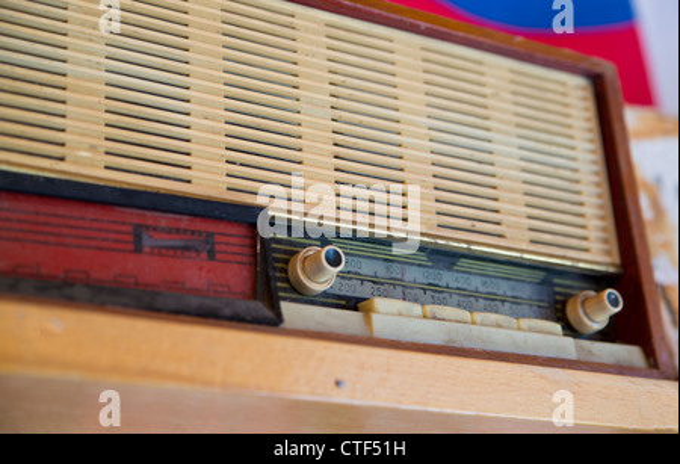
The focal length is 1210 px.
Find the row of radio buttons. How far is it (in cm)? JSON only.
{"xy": [457, 316], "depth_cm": 74.6}
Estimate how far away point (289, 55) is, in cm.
77.2
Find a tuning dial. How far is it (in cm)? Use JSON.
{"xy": [593, 310], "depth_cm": 79.2}
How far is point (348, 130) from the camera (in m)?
0.771
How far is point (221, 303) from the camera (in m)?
0.680
